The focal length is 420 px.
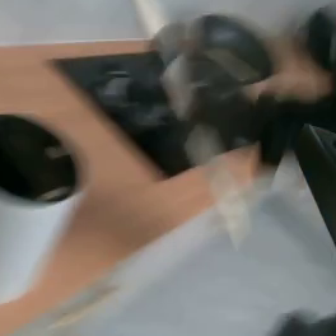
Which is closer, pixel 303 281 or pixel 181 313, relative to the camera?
pixel 181 313

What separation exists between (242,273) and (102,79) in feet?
4.49

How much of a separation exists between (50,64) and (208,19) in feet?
1.84

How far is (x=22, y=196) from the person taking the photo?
15.81 inches

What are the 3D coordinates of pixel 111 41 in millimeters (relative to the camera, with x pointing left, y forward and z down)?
(174, 1239, -383)

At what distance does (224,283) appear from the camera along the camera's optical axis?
6.460 feet

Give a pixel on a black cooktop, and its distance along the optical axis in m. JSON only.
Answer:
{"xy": [116, 79], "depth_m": 1.092}

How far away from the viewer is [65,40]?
1.09 metres

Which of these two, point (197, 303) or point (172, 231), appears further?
point (197, 303)

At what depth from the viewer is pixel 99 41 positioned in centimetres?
120.4

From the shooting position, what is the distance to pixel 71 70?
1.01 m

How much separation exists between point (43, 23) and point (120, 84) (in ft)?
0.80

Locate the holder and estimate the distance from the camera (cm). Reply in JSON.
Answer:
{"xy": [8, 232], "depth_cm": 39.9}

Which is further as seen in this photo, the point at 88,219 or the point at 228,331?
the point at 228,331

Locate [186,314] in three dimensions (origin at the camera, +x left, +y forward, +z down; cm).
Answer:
(-6.8, 172.3, 59.8)

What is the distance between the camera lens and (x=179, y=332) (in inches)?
64.71

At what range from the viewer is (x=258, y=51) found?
1326 millimetres

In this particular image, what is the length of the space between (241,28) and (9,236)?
1.12 m

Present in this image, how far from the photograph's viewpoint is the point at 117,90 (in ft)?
3.46
